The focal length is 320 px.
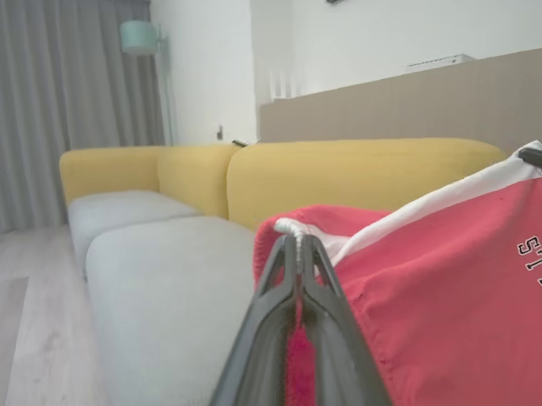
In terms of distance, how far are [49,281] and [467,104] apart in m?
2.034

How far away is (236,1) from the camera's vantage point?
1.846 meters

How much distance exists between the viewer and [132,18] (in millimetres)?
3170

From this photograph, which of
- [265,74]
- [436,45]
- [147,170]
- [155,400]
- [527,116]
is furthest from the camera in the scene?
[147,170]

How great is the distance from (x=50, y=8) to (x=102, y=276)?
9.772 feet

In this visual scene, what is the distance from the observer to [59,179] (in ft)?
9.808

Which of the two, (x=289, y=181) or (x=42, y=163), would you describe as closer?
(x=289, y=181)

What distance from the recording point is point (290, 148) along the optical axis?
119.4 cm

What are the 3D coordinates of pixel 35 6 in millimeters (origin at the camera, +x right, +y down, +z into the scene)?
(-1931, -1621, 2773)

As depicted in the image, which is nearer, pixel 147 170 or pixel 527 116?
pixel 527 116

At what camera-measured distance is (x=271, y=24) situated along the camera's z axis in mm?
1811

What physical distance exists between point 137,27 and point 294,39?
1523mm

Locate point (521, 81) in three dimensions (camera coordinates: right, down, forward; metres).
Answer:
(0.625, -0.306, 0.757)

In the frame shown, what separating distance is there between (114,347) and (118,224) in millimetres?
928

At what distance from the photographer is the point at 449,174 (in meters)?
0.657

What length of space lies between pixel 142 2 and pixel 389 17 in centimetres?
276.3

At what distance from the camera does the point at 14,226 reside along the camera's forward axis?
283.8 centimetres

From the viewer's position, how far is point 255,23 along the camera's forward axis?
1.758 metres

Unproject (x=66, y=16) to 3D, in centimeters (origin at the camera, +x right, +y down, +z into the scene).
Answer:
(-175.0, -159.7, 289.3)

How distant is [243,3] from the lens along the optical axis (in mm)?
1787

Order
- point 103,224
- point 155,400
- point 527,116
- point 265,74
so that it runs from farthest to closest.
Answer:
point 265,74 → point 103,224 → point 527,116 → point 155,400

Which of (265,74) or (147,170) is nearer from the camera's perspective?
(265,74)

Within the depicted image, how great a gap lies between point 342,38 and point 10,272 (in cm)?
219.7
